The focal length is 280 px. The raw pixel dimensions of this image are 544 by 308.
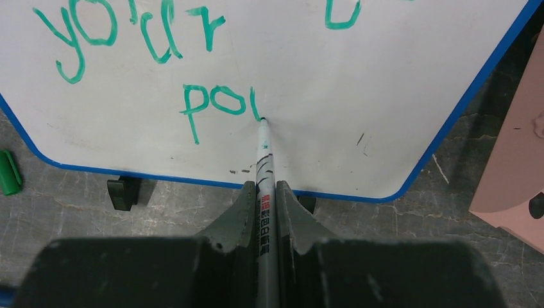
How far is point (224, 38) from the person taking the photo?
5.99 inches

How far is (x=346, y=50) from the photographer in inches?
6.00

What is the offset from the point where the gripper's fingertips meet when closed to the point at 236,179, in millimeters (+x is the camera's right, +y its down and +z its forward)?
(-27, 3, 80)

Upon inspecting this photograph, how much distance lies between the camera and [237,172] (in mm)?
225

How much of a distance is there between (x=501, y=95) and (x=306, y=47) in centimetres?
23.6

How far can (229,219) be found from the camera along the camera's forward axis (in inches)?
3.53

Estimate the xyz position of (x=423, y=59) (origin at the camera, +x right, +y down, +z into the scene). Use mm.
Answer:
(84, -52, 151)

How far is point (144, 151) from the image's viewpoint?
21.4 centimetres

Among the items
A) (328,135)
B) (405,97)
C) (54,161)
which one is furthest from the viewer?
(54,161)

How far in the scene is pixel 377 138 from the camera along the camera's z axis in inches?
7.47

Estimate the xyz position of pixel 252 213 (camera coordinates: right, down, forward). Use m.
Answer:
(-0.006, 0.020, 0.095)

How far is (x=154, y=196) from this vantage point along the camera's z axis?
248 millimetres

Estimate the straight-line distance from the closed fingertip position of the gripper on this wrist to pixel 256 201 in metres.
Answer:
0.041

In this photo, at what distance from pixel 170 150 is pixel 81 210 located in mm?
111

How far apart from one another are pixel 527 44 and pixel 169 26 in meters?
0.335

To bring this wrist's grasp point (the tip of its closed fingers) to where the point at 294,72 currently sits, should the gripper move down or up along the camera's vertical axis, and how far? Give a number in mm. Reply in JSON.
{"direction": "up", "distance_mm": 66}

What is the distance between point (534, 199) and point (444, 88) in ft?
0.381

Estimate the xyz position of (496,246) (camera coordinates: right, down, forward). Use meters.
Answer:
(0.210, 0.085, 0.255)

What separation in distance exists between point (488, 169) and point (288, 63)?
145mm

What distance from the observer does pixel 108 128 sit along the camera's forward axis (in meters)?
0.200

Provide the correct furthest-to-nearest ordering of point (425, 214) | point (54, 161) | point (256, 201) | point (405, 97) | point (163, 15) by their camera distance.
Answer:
point (425, 214) → point (54, 161) → point (405, 97) → point (163, 15) → point (256, 201)

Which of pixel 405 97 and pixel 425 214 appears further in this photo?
pixel 425 214

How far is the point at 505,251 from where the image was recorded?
0.255 m

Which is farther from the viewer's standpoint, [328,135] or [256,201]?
[328,135]

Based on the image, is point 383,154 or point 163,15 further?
point 383,154

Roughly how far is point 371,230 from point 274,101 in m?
0.156

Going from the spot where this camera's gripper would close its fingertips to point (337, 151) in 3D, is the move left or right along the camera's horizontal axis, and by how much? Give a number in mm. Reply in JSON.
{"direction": "right", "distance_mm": 50}
